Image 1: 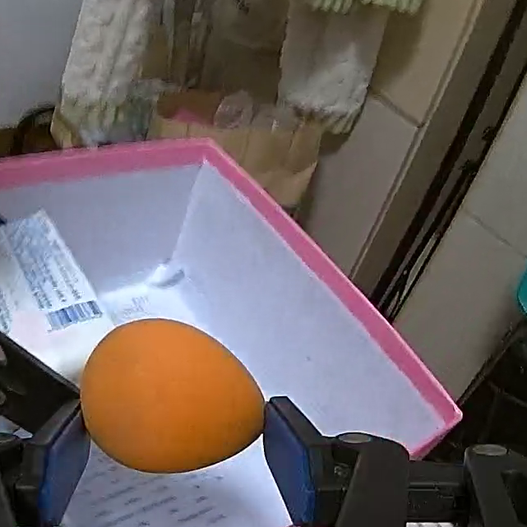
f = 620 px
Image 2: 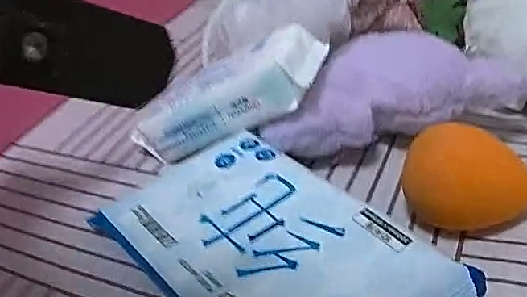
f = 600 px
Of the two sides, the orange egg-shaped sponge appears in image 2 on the right.
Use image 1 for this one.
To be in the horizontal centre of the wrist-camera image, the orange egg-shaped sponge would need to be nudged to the right.
